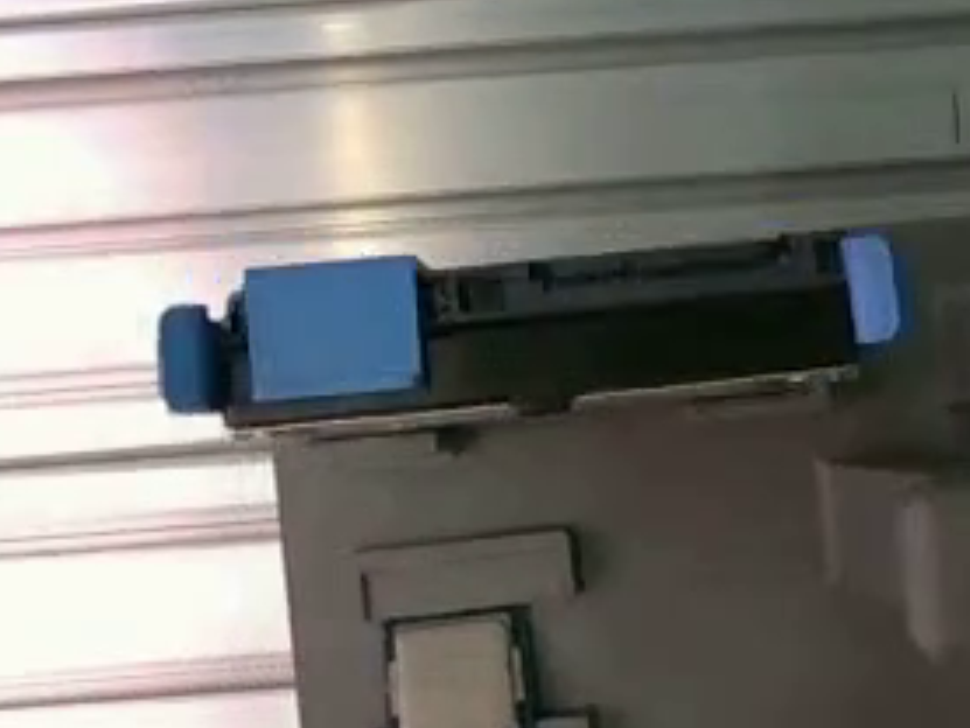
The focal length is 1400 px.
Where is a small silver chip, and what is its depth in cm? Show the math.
Position in the image: (456, 670)
Opposite edges: (388, 690), (521, 676)
Apparent size = √((521 - 388)² + (690 - 676)²) = 134 px
True size ≈ 3.4 cm
Depth = focal length × true size / apparent size = 1400 × 3.4 / 134 = 35.5 cm
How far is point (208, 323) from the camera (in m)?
0.211
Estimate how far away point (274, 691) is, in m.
0.370
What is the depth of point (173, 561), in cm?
37.1
